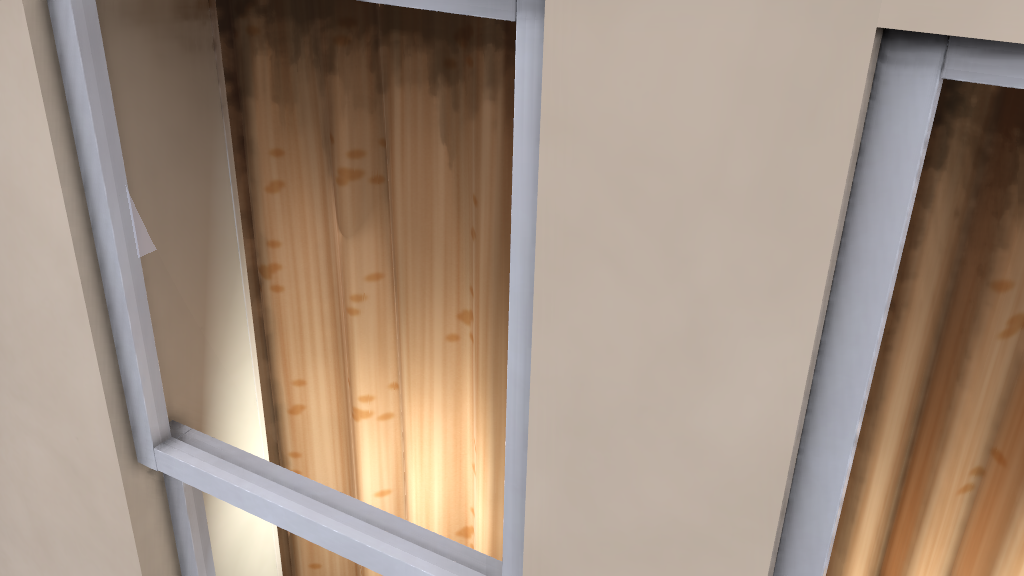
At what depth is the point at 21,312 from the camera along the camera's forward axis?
5.002 ft

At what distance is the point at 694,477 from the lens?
0.962m

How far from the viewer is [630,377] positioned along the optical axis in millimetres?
954

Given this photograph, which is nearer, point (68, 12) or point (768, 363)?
point (768, 363)

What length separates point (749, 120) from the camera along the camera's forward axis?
0.788m

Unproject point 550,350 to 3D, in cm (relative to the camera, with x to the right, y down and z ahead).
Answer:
(4.2, 6.8, 99.4)

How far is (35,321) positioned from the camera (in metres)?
1.513

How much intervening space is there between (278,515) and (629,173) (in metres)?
0.879

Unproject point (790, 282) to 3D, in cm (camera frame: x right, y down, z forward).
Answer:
(25.1, -0.5, 82.6)

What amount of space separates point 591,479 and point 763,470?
0.204 m

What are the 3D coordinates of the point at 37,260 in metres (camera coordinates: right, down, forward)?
(-0.745, -0.043, 1.439)

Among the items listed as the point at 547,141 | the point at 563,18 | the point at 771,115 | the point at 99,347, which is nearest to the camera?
the point at 771,115

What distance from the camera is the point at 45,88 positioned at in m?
1.273

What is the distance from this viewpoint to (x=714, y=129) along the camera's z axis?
2.646 ft

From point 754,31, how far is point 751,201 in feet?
0.483

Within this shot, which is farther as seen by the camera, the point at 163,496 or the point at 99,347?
the point at 163,496

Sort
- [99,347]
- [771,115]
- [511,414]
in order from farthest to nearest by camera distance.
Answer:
[99,347], [511,414], [771,115]

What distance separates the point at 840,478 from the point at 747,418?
115mm

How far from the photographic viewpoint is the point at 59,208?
4.443 ft

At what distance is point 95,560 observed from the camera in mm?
1740

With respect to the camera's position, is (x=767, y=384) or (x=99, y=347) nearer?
(x=767, y=384)

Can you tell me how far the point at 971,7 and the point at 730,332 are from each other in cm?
34.5

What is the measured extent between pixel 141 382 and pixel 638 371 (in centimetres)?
91.5
